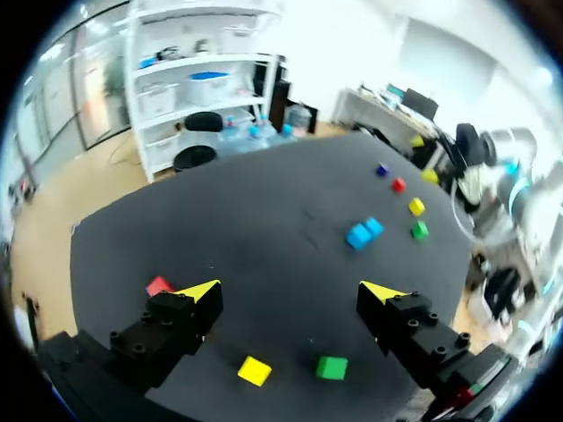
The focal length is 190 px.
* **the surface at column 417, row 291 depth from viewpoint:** 281 mm
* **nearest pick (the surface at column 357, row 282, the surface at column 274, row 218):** The surface at column 357, row 282
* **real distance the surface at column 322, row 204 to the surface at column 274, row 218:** 115 mm
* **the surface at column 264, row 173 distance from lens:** 448 mm
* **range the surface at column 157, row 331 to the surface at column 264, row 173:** 422 mm
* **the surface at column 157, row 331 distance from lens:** 50 mm
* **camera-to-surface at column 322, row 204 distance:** 406 mm
